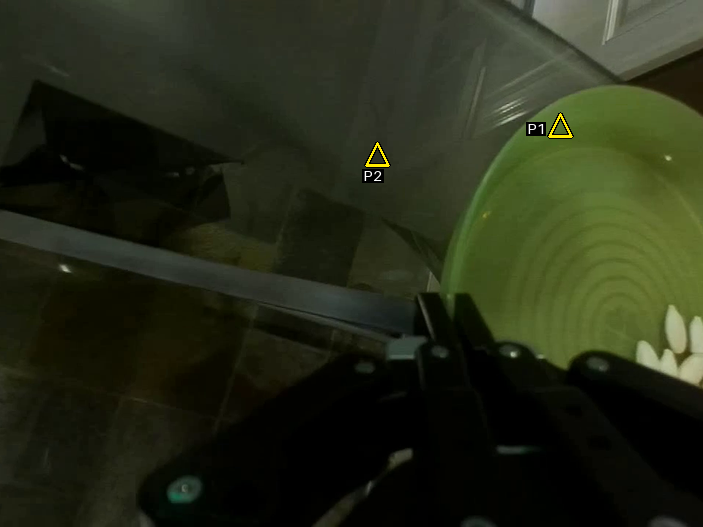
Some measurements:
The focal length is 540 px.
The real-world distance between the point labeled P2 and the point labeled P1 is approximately 6.9 centimetres.
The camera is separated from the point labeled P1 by 19.5 centimetres.
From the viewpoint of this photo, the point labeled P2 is 18.3 centimetres away.
